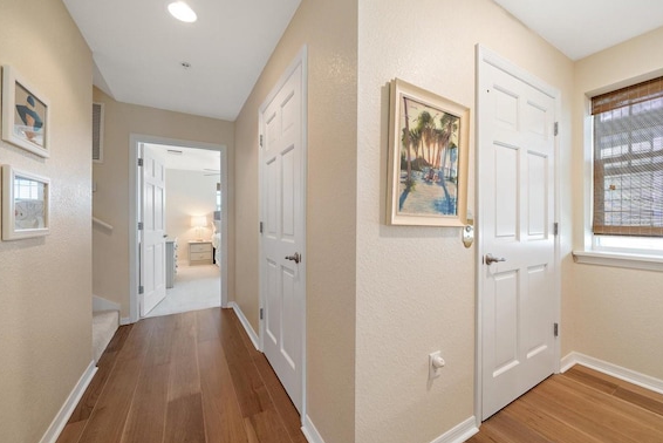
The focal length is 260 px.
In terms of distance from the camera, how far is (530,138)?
164cm

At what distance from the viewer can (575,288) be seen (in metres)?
1.98

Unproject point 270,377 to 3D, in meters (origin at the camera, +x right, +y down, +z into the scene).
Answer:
(-0.44, 1.15, 1.91)

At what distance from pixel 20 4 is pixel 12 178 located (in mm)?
810

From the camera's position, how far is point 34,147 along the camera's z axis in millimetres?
1297

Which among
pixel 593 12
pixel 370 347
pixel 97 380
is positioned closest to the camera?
pixel 370 347

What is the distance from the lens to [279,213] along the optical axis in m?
1.83

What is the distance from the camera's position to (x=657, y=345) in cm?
164

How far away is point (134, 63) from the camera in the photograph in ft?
7.20

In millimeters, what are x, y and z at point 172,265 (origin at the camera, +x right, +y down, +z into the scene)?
(-2688, 747, 4491)

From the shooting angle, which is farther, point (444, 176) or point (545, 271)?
point (545, 271)

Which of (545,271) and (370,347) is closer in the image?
(370,347)

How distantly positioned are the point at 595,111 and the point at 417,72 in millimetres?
1889

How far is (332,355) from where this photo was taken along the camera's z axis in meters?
1.19

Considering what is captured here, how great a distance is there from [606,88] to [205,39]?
2996mm

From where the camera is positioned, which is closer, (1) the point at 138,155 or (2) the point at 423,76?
(2) the point at 423,76

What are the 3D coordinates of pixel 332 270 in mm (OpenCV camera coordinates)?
(8, 223, 1182)

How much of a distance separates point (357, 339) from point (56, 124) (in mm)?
2050

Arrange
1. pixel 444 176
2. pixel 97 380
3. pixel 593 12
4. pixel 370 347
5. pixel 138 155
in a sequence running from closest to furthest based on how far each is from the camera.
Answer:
pixel 370 347
pixel 444 176
pixel 593 12
pixel 97 380
pixel 138 155

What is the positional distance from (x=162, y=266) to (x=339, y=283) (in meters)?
3.58

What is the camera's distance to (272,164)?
199 centimetres

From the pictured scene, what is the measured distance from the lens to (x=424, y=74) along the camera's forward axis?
1192 millimetres

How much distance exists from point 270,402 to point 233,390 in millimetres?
300
